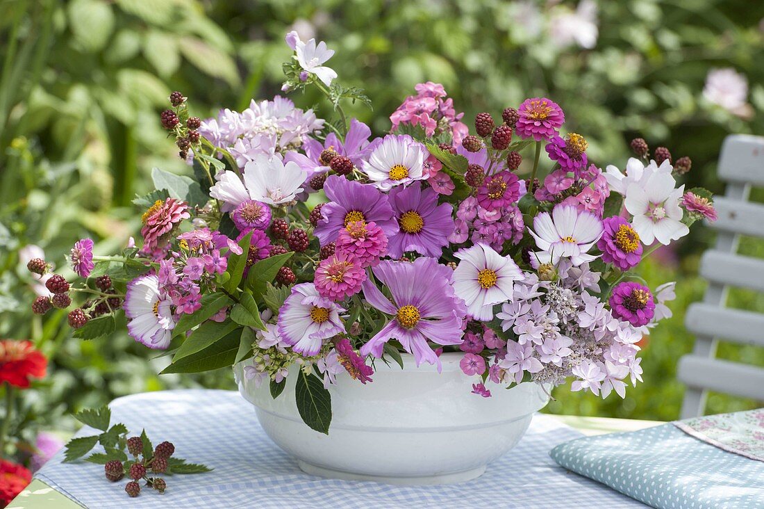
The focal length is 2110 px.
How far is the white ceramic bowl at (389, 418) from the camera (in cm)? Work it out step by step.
Edge pixels: (243, 398), (548, 398)
True size: about 26.2 cm
Size in pixels = 548 - 243 = 305 px
Distance from the camera = focal length * true size / size in pixels = 2110 * 26.2 / 305 = 181.3 cm
